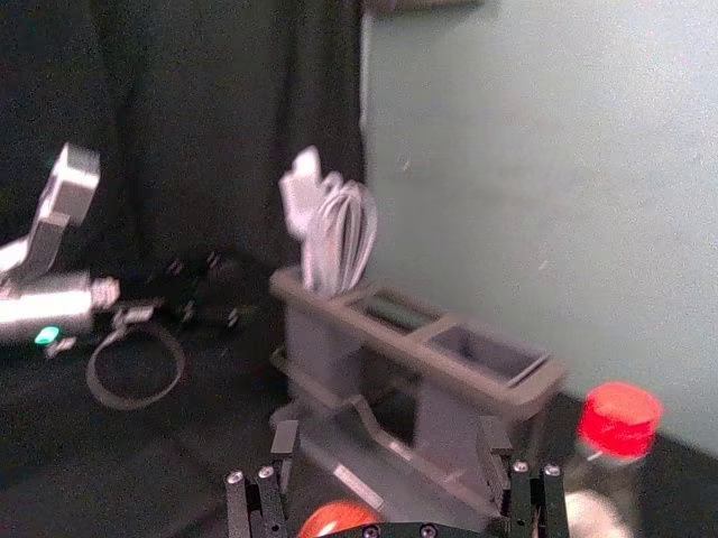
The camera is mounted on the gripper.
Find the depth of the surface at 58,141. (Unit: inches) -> 27.5
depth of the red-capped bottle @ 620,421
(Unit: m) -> 0.206
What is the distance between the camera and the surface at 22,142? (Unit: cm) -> 67.6
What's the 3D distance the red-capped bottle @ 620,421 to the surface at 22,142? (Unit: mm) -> 840
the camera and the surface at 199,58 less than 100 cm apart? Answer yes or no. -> yes
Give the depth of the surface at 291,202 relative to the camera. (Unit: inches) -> 13.6
